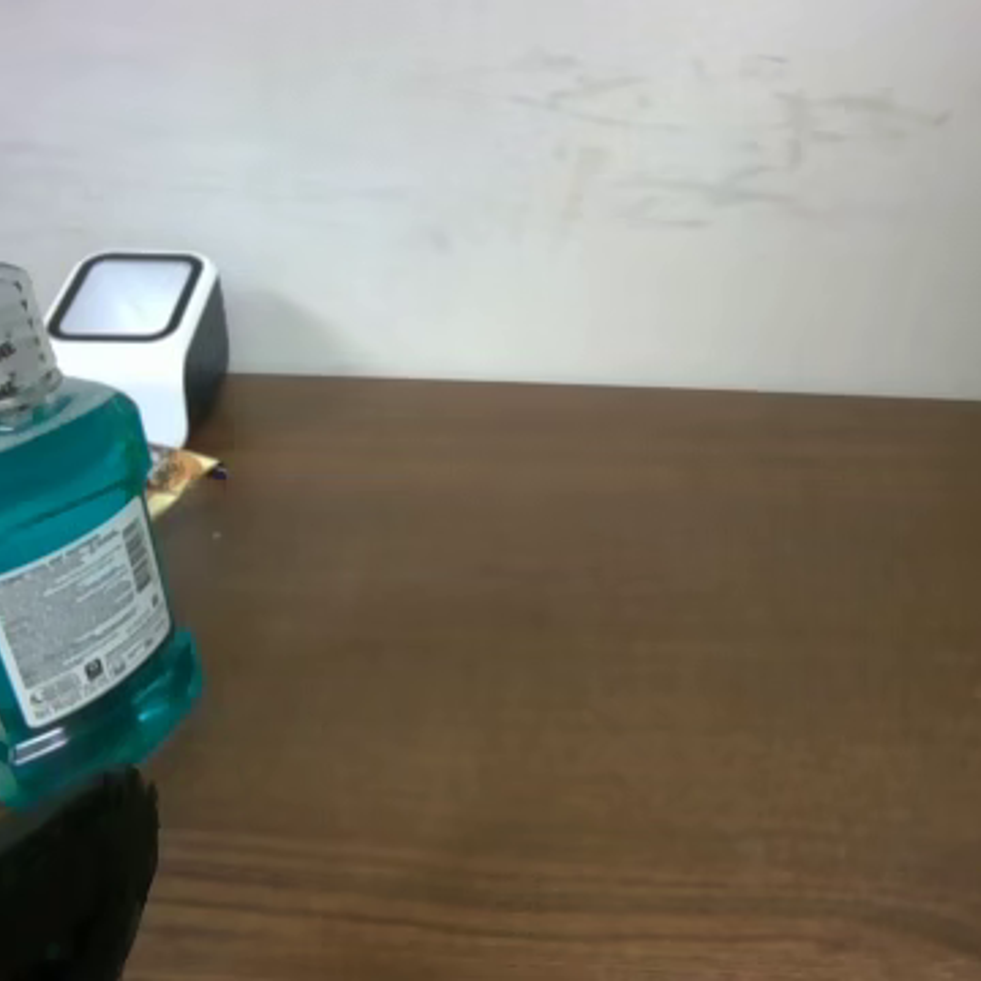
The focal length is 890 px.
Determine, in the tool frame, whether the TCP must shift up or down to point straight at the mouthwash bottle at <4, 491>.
down
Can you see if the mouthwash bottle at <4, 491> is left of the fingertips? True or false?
true
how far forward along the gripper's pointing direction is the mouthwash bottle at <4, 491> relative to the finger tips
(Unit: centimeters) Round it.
approximately 15 centimeters
